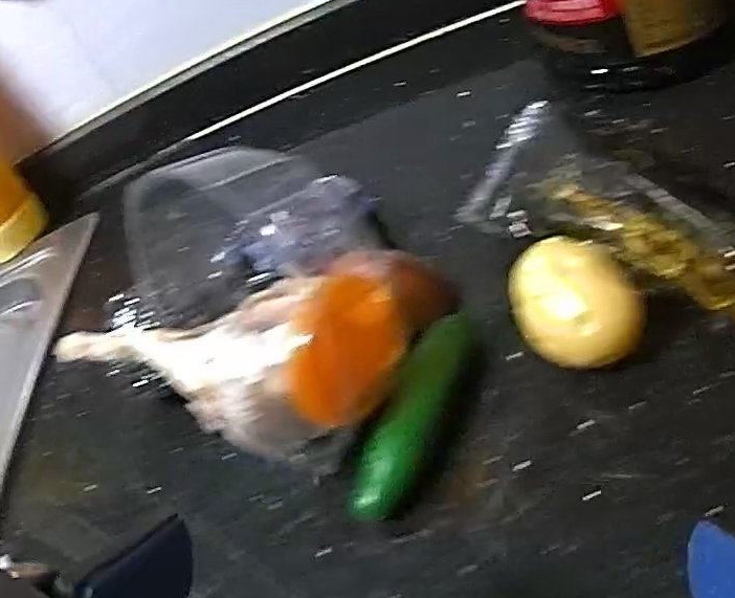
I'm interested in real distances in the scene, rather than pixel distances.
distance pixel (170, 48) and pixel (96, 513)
29.7 centimeters
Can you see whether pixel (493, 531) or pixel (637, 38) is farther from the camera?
pixel (637, 38)
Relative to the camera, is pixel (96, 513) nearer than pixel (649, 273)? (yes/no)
no
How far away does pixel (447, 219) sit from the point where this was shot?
32.4 centimeters
